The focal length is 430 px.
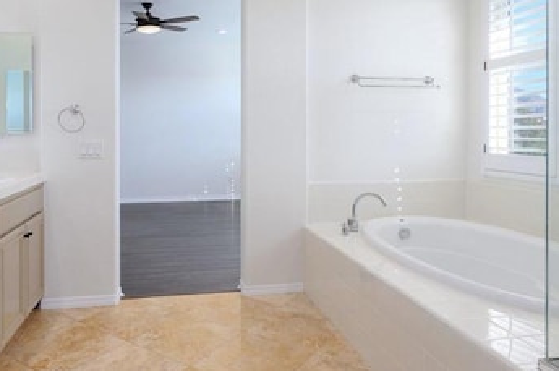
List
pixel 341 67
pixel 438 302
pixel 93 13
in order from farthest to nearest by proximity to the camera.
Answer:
1. pixel 341 67
2. pixel 93 13
3. pixel 438 302

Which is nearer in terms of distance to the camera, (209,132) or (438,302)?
(438,302)

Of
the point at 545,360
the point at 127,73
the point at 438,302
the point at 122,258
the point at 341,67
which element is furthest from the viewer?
the point at 127,73

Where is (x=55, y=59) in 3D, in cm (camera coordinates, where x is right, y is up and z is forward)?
(-147, 83, 264)

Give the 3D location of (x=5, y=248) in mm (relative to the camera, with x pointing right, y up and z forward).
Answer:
(-1394, -314, 2136)

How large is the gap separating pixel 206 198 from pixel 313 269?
4350 millimetres

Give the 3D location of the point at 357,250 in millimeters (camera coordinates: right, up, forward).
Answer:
(436, -360, 2652)

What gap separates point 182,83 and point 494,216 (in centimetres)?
504

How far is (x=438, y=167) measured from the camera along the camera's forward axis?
11.7 ft

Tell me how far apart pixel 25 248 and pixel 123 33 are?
431cm

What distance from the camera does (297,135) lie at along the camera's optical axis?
124 inches

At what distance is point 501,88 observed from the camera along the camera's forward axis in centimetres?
324

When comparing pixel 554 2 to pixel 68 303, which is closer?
pixel 554 2

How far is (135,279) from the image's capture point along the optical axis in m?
3.38

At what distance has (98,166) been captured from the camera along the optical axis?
111 inches

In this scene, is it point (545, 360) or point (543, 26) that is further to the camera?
point (543, 26)

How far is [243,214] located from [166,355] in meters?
1.10

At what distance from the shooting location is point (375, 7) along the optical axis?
328 centimetres

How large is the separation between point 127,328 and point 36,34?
194 centimetres

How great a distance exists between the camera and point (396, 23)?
11.0 feet

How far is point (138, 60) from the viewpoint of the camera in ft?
21.5

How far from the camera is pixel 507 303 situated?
1899 millimetres

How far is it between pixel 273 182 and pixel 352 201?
2.13 ft
